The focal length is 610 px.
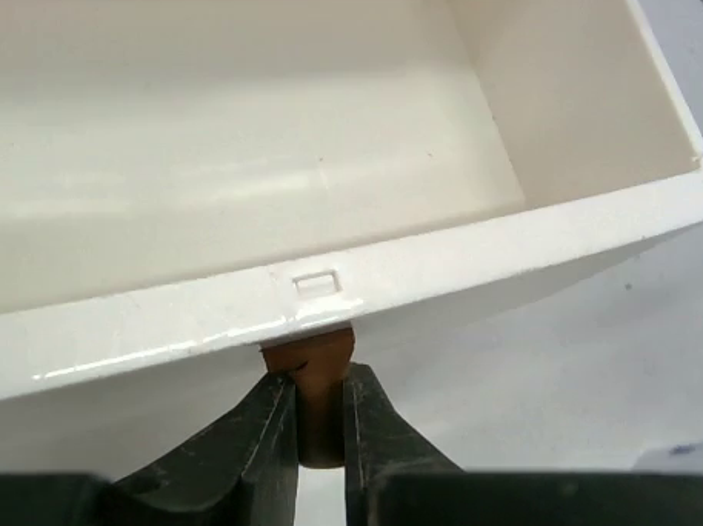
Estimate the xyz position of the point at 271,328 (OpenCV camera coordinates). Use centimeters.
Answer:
(-1.4, 1.2, 10.7)

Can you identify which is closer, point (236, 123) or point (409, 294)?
point (409, 294)

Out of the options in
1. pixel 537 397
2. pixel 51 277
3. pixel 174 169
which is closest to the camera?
pixel 51 277

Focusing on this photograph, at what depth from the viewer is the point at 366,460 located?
0.083 meters

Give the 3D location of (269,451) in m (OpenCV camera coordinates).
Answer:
(-0.012, 0.028, 0.088)

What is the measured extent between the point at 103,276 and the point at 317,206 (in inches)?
2.69

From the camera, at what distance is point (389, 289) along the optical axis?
0.392 feet

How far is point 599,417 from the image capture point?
30.1cm

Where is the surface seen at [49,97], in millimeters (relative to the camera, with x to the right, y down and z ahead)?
(-88, -48, 178)

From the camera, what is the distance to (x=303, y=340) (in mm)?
126

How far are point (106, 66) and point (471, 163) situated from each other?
0.412ft

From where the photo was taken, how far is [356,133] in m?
0.210

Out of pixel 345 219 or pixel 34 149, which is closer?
pixel 34 149

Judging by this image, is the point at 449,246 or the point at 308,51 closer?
the point at 449,246

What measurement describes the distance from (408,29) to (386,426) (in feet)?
0.577

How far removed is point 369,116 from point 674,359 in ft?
0.769

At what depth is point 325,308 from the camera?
0.112 meters

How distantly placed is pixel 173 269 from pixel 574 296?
0.230m

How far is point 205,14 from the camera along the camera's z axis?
8.00 inches

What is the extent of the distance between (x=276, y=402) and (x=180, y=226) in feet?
0.279

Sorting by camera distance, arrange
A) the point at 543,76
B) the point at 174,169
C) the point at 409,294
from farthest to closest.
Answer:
1. the point at 543,76
2. the point at 174,169
3. the point at 409,294

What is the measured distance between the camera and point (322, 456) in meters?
0.127

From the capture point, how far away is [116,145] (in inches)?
7.06
